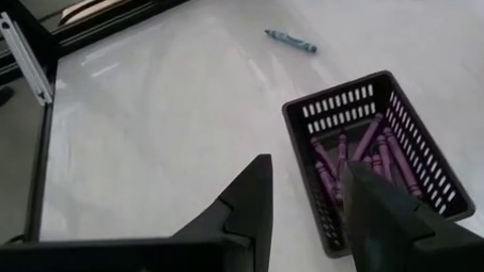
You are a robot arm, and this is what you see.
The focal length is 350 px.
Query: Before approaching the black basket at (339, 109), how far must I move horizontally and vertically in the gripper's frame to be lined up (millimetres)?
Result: right by 54 millimetres and down by 64 millimetres
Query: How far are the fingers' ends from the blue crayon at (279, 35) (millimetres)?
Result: 407 millimetres
